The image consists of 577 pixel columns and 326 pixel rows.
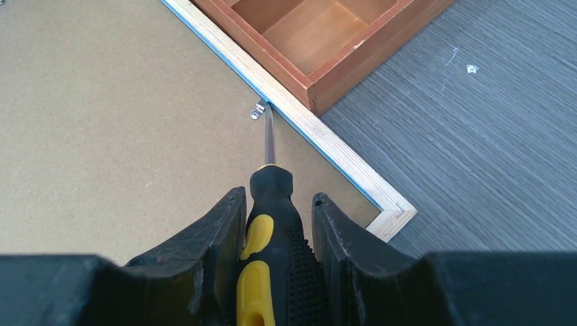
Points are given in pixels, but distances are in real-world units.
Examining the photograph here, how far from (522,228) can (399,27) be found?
15.4 centimetres

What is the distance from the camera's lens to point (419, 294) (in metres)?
0.04

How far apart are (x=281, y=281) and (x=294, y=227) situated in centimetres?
2.6

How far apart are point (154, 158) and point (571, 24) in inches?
12.86

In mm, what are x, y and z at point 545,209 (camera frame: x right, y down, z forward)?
(163, 29, 216)

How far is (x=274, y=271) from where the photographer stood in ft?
0.35

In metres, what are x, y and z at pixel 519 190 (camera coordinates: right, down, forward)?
(0.151, 0.018, 0.221)

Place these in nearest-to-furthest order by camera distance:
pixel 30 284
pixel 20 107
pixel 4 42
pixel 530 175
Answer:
pixel 30 284
pixel 530 175
pixel 20 107
pixel 4 42

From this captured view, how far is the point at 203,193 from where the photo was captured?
23.9 cm

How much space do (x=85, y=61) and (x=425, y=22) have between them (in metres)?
0.28

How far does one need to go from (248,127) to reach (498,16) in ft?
0.69

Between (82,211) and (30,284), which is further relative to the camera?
(82,211)

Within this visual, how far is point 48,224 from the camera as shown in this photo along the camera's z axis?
24.6cm

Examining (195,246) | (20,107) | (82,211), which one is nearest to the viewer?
(195,246)

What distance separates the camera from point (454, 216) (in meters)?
0.22

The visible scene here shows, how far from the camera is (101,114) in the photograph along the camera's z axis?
26.8 centimetres

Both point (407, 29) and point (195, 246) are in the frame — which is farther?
point (407, 29)

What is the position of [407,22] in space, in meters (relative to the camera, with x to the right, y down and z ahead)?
(0.084, -0.099, 0.238)

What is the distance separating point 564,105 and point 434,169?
4.03 inches

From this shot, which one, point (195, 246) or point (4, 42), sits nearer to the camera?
point (195, 246)

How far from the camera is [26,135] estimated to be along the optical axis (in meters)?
0.27

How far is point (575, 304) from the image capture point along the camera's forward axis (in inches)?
1.23

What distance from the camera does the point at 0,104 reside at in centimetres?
28.6
